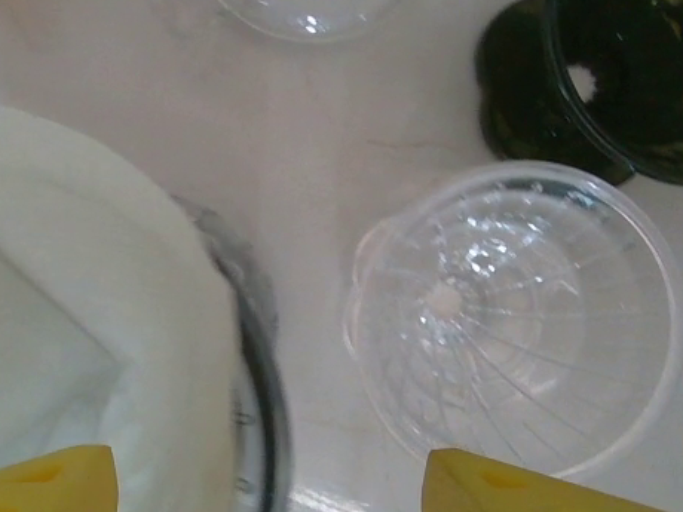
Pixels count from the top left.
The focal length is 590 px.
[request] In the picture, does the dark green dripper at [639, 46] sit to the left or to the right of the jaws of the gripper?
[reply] right
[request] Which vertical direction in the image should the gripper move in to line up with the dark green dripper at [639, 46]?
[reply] up
